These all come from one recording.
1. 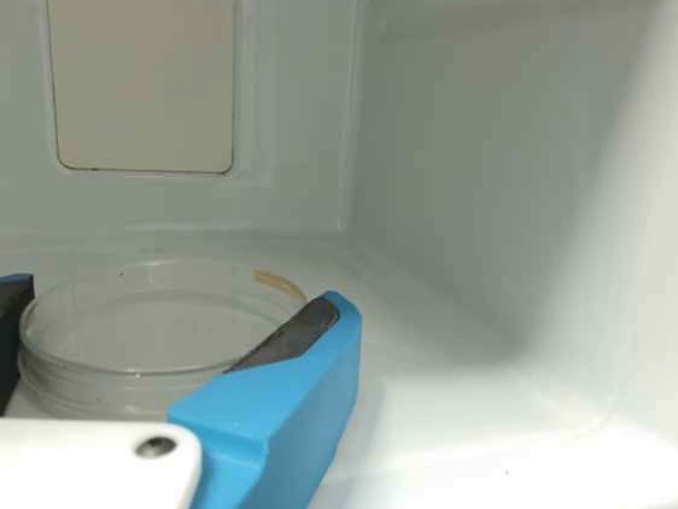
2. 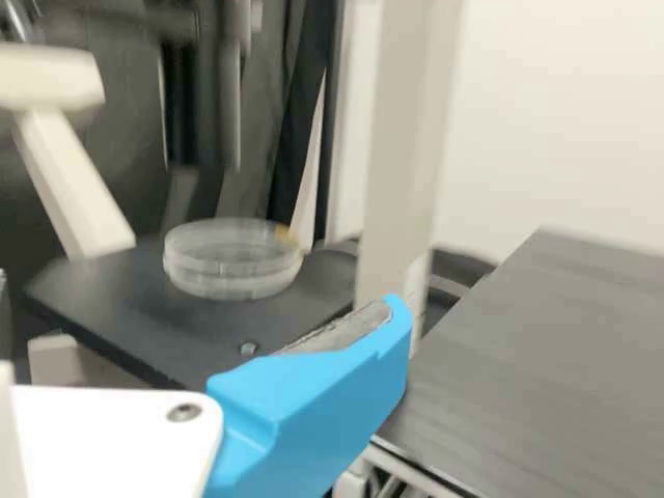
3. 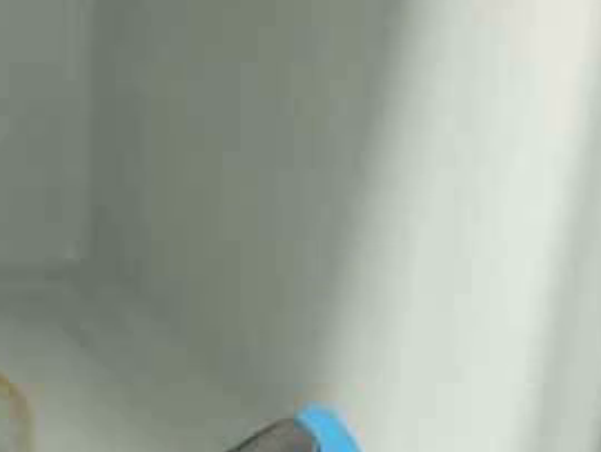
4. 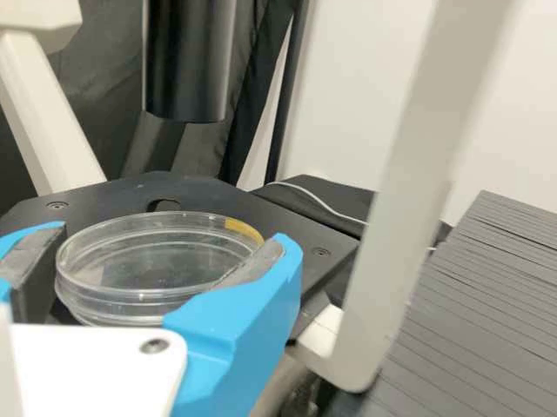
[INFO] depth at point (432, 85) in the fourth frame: 0.144 meters
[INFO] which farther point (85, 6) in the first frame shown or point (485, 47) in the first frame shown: point (85, 6) in the first frame shown
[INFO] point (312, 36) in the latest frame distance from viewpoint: 0.974 meters
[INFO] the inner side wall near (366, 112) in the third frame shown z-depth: 0.225 meters
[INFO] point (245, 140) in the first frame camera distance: 0.340 meters
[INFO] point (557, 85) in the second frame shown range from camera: 0.774 meters
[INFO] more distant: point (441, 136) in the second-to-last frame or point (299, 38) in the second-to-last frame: point (299, 38) in the second-to-last frame
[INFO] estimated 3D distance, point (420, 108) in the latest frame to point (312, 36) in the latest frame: 0.912 meters
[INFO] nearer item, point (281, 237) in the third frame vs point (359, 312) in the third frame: point (359, 312) in the third frame
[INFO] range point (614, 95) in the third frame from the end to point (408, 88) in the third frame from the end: 0.688 meters
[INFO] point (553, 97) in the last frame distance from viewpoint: 0.689 meters
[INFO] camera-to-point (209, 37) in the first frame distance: 0.313 meters
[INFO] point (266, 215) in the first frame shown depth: 0.355 meters
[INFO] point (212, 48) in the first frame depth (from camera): 0.316 meters
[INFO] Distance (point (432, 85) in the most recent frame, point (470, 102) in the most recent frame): 0.014 meters
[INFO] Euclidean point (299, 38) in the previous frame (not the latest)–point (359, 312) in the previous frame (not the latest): 0.071 meters
